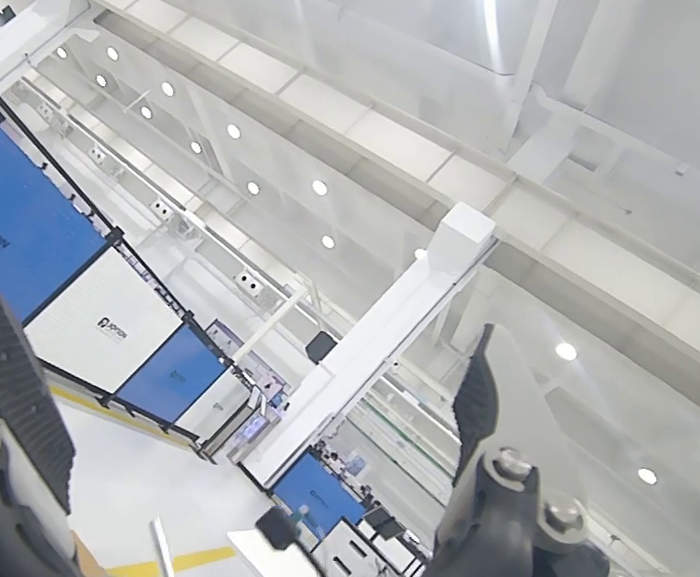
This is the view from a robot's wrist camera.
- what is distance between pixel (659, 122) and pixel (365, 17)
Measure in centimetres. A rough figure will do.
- About 498 centimetres
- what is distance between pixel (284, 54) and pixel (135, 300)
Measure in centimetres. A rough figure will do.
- About 782 centimetres
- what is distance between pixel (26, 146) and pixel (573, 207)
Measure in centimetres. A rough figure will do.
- About 836 centimetres
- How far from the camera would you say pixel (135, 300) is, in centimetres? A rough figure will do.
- About 347 centimetres
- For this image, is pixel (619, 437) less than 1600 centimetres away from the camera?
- Yes
